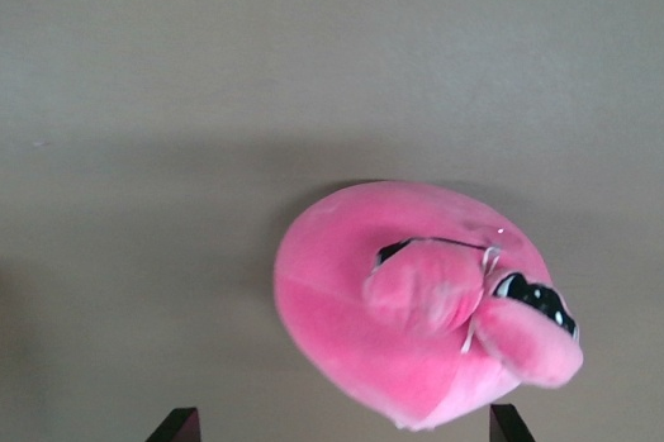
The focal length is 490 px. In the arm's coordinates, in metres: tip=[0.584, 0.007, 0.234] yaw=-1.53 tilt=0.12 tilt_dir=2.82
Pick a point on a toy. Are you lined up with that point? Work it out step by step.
Toy: pixel (413, 291)
Where the gripper would land: (363, 306)
Offset right in the image ≈ 0.025 m
Offset up in the image ≈ 0.020 m
Image right, in the arm's axes = (cos(yaw), sin(yaw)) = (cos(-1.53), sin(-1.53)) = (0.041, -0.999)
Image up, in the arm's axes = (-sin(yaw), cos(yaw)) = (0.999, 0.041)
Move = offset right × image right + offset up × image up = 0.025 × (0.041, -0.999) + 0.020 × (0.999, 0.041) = (0.021, -0.024) m
New position = tip + move = (0.584, 0.007) + (0.021, -0.024) = (0.605, -0.017) m
Length of the move = √(0.021² + (-0.024)²) = 0.032 m
Lined up (within 0.02 m)? 0.032 ≥ 0.02, so no
